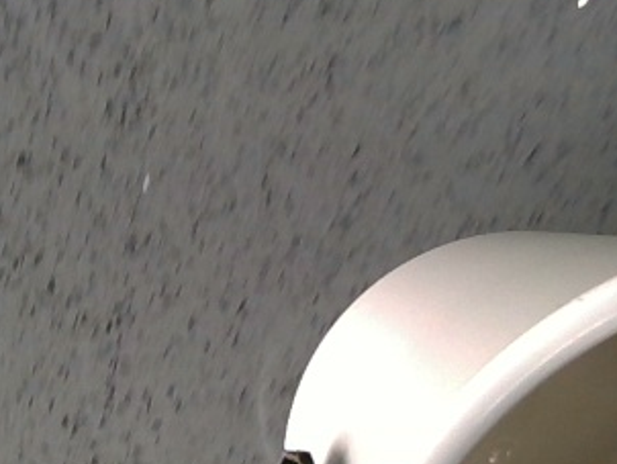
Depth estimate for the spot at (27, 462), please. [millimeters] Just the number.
186

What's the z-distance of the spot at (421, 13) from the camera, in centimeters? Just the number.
21.0

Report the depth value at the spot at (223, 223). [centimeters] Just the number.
19.8

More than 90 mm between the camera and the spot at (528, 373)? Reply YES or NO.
NO

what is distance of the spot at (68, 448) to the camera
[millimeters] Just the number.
187

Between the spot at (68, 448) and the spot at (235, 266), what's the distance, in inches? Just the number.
2.3

